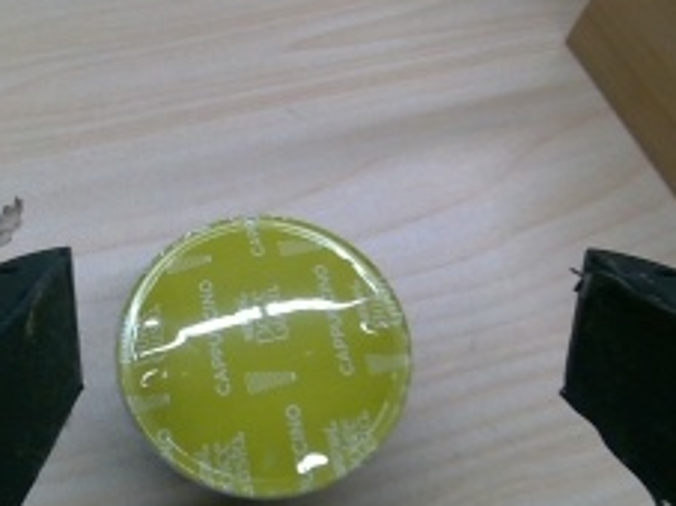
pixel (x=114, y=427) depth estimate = 13.9 cm
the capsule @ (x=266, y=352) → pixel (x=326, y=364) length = 1.1 cm
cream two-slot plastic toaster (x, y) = not in this picture
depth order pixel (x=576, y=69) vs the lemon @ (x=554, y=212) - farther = lemon not visible
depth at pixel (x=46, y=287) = 8.2 cm
